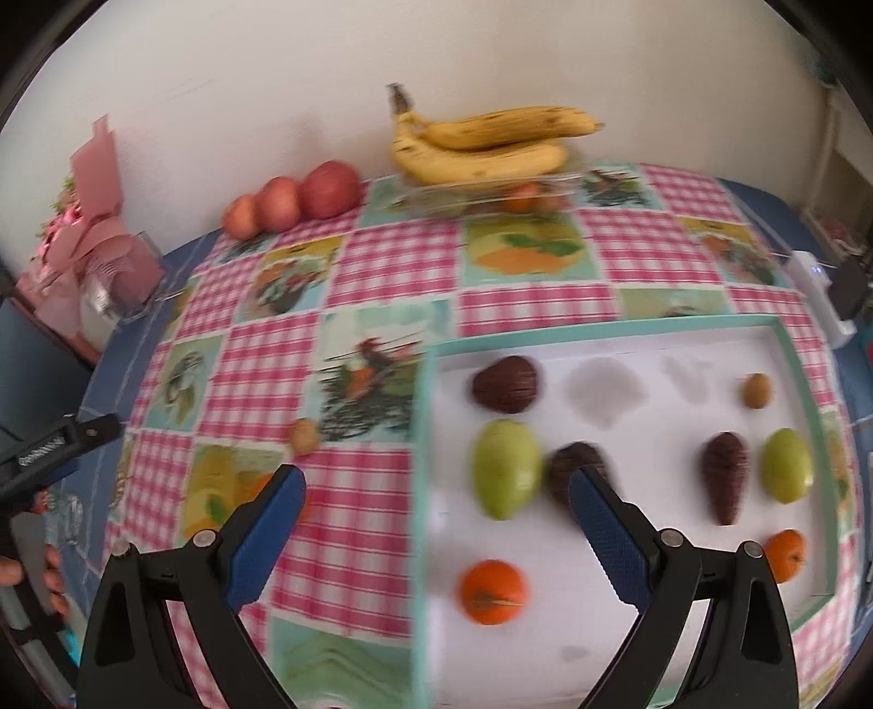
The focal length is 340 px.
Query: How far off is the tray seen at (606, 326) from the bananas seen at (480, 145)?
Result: Approx. 21.7 centimeters.
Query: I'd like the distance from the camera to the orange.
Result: Approx. 12.8 centimeters.
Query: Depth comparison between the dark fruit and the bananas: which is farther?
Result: The bananas.
